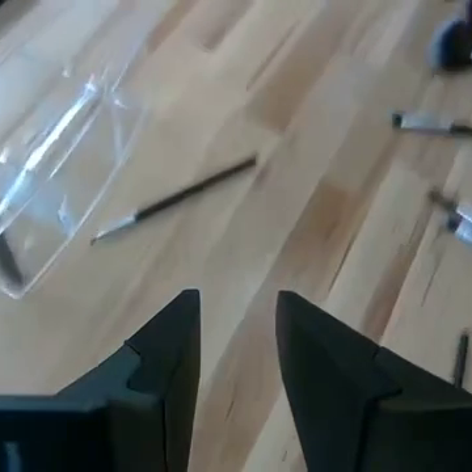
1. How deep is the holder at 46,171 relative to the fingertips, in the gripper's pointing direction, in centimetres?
roughly 21.7 cm
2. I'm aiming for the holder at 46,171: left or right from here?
left
